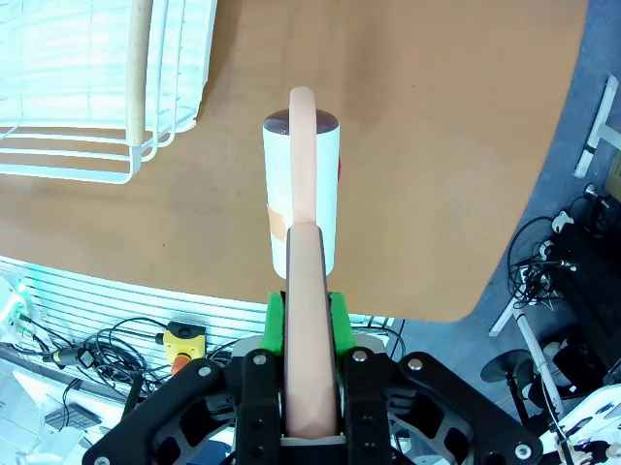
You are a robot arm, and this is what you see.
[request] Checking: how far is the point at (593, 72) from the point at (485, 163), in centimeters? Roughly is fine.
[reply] 118
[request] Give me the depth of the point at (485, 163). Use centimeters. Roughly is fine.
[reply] 38
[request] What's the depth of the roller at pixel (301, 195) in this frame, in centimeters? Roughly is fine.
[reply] 17
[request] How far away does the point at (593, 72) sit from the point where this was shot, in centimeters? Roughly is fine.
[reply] 93
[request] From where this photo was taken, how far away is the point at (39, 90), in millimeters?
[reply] 319
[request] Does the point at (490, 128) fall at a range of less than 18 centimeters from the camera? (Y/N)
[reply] N.
